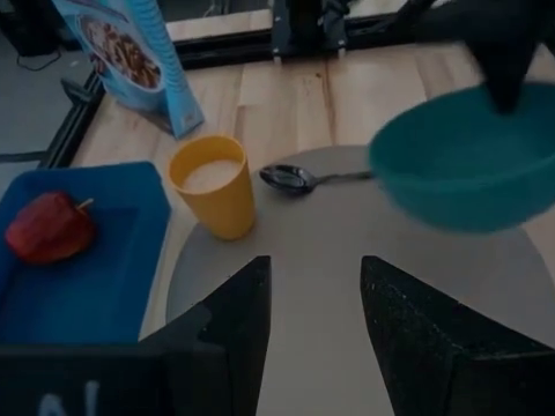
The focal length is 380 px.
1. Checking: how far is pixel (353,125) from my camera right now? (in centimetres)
Its depth is about 52.2 centimetres.
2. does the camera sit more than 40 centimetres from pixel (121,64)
Yes
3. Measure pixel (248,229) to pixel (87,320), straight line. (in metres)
0.196 metres or so.
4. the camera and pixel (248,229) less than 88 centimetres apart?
Yes
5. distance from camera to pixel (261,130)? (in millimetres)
The depth is 546 millimetres.
